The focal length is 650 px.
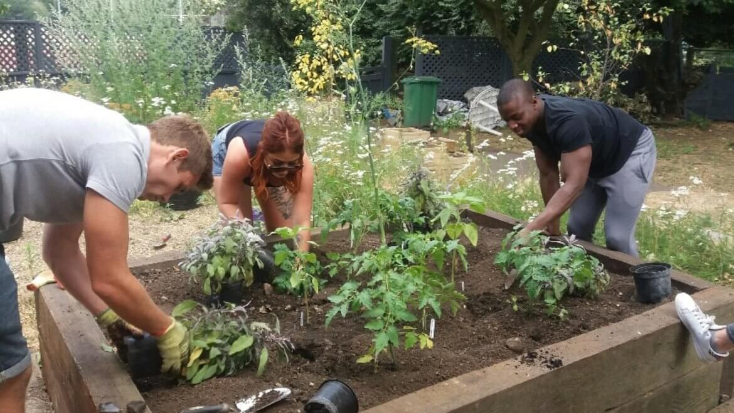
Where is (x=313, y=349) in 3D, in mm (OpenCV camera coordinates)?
(-212, 571, 2586)

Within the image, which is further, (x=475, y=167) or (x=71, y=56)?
(x=71, y=56)

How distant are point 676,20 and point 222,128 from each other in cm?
1243

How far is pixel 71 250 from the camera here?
2426 mm

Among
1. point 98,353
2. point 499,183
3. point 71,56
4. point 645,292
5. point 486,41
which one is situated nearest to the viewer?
point 98,353

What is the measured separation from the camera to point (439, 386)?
7.01 feet

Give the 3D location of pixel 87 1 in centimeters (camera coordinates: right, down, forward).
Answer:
(-317, -232, 732)

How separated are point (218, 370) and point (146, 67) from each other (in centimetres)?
542

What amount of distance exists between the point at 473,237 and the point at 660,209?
342 centimetres

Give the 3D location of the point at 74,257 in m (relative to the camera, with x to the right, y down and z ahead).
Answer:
(-1.11, 0.19, 2.45)

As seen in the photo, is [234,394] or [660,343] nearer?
[234,394]

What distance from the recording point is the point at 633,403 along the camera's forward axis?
8.49ft

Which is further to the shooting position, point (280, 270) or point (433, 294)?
point (280, 270)

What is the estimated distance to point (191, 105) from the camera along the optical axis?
7.02 m

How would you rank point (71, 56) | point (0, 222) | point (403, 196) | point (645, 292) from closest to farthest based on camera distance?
point (0, 222) → point (645, 292) → point (403, 196) → point (71, 56)

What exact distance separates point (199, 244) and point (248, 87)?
5738 mm

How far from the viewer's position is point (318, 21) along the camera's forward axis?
410 centimetres

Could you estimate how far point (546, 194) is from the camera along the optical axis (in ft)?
13.4

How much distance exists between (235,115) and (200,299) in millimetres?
3979

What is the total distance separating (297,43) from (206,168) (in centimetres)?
414

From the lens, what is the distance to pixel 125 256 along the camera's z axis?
1.89 m

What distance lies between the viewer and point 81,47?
7020 mm

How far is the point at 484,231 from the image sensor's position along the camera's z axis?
4.17m
